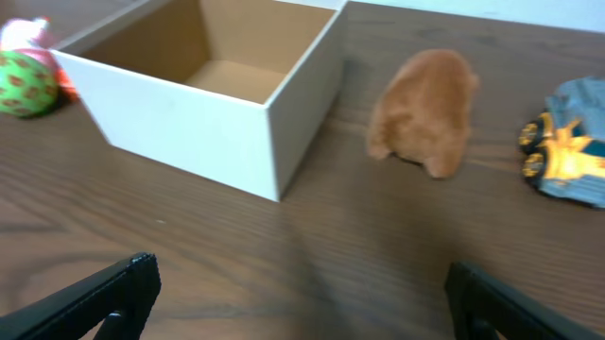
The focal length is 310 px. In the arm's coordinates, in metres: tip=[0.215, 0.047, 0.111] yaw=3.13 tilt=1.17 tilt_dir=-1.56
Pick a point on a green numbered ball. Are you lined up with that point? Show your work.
Green numbered ball: pixel (28, 81)
Where the gripper would land if lowered straight down: below the image
Gap right in the image: about -0.282 m
Gap up in the image: about 0.233 m
Image right, in the arm's axes = (cos(yaw), sin(yaw)) = (cos(3.13), sin(3.13)) = (-1.000, 0.012)
Image up, in the arm's axes = (-sin(yaw), cos(yaw)) = (-0.012, -1.000)
Move = gap right * image right + gap up * image up = -0.282 * (-1.000, 0.012) + 0.233 * (-0.012, -1.000) = (0.279, -0.236) m
New position = tip + move = (0.215, 0.047) + (0.279, -0.236) = (0.494, -0.189) m
Distance to move = sqrt(0.279^2 + (-0.236)^2) = 0.365 m
Lined up (within 0.02 m)? 0.365 >= 0.02, so no
